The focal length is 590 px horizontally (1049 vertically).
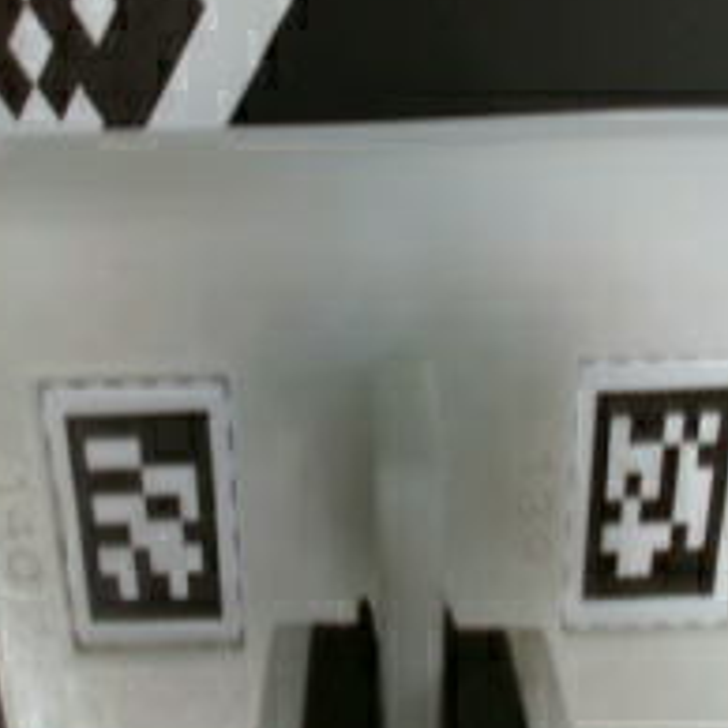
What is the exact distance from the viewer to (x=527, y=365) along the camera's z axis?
0.108 metres

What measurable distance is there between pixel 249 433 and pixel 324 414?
0.047 ft

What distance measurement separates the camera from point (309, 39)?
11.8 centimetres

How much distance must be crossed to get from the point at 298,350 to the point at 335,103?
32 millimetres

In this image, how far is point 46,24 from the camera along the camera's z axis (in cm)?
11.7

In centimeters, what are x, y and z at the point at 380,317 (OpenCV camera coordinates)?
(0.3, -0.5, 10.6)

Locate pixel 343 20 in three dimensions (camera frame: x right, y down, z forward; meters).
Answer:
(-0.004, -0.038, 0.118)

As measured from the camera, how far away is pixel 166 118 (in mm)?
121

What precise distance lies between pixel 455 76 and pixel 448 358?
0.035 meters

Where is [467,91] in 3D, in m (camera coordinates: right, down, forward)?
(0.021, -0.031, 0.121)

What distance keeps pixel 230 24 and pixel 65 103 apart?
0.113 feet

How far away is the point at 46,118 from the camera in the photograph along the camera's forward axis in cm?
12.1

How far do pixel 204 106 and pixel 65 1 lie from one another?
0.028 meters

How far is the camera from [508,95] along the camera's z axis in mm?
122

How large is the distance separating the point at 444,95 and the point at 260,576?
0.216 feet

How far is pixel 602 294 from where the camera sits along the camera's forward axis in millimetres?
105

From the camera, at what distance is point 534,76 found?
121 mm

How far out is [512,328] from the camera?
0.348ft
